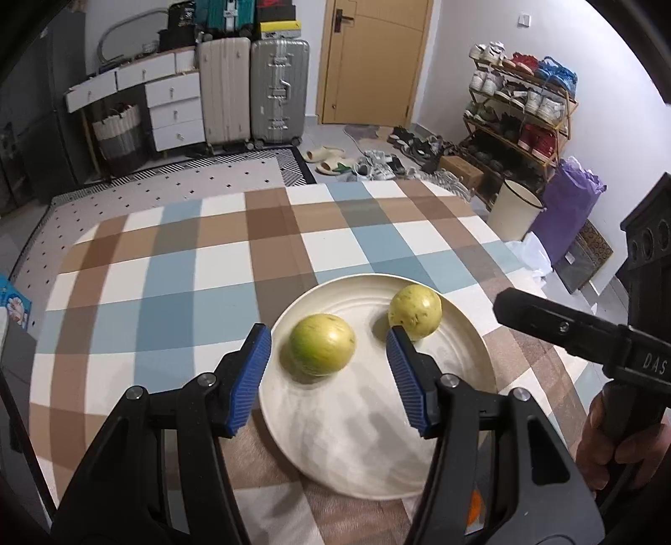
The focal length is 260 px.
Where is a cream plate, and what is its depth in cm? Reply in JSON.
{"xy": [470, 336], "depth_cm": 20.7}
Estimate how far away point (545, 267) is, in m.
0.917
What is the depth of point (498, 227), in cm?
104.7
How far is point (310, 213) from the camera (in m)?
0.341
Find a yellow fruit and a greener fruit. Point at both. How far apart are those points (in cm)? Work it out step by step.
Yellow fruit: pixel (415, 311), depth ≈ 19.1 cm
Greener fruit: pixel (322, 345), depth ≈ 16.6 cm
Offset across the image ≈ 7.4 cm
Depth offset = 19.1 - 16.6 = 2.5 cm
Straight-line distance = sqrt(offset across the image^2 + depth offset^2) = sqrt(7.4^2 + 2.5^2) = 7.8 cm
